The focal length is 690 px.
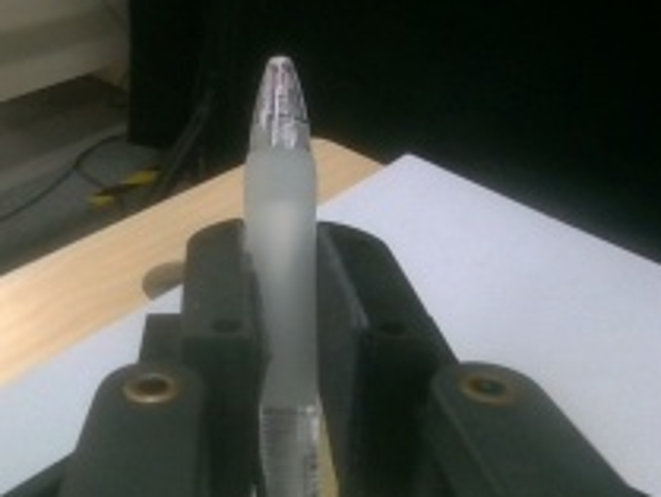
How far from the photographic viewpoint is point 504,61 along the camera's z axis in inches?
42.04

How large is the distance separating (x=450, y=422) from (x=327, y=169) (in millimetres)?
546

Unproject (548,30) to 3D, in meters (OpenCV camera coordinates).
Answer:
(0.296, -0.303, 1.008)

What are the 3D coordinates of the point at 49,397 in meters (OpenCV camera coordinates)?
(-0.144, 0.077, 0.335)

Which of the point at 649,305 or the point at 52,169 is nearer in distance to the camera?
the point at 649,305

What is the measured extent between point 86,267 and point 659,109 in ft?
2.62

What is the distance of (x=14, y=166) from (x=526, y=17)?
1305 millimetres

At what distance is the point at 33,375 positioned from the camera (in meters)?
0.34

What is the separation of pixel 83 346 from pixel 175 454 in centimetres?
33.3

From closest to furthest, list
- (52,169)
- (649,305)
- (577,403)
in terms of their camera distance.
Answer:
(577,403)
(649,305)
(52,169)

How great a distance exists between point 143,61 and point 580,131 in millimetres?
1055

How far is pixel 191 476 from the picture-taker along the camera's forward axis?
5.7 centimetres

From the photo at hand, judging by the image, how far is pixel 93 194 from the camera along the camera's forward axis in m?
1.67

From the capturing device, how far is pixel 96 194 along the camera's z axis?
1.63 meters

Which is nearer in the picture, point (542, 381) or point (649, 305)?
point (542, 381)

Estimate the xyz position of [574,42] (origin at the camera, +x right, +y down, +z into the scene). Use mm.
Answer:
(324, -280, 994)

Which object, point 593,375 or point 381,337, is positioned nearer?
point 381,337

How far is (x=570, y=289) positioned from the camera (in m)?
0.48

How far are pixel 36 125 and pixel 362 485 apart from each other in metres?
2.03

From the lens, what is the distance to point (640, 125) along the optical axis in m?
0.98

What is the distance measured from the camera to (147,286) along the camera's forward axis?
44.8cm

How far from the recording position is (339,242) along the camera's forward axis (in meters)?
0.10

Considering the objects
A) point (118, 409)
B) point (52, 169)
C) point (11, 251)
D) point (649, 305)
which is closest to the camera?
point (118, 409)
